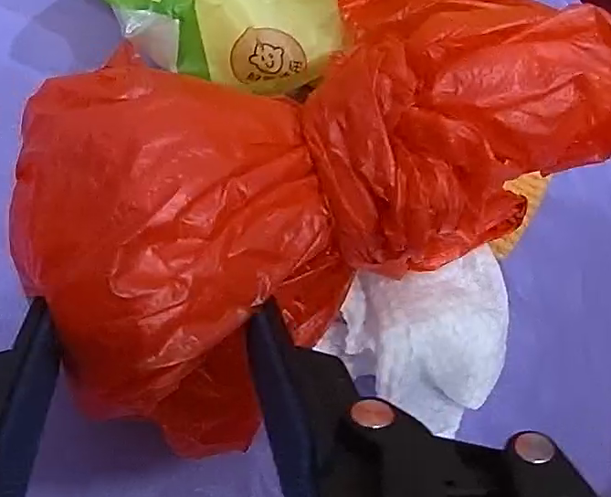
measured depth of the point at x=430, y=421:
159 mm
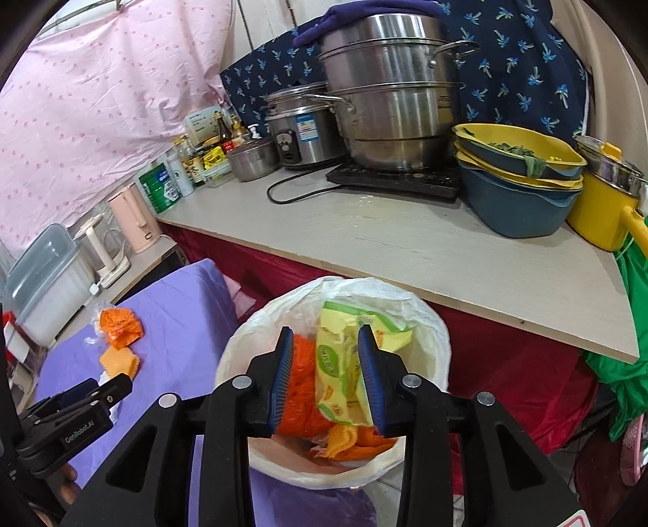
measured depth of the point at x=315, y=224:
440 mm
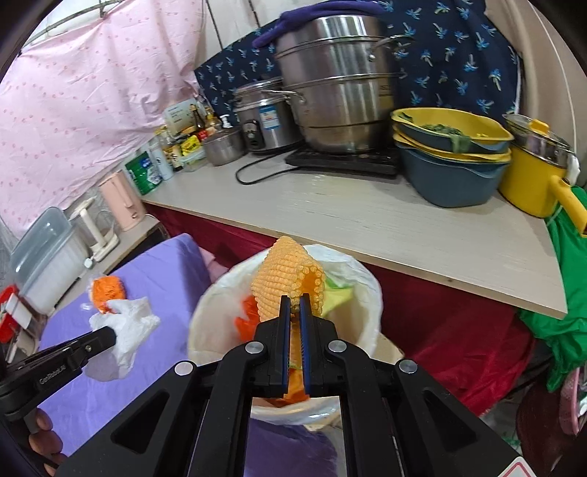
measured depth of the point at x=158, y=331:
316 mm
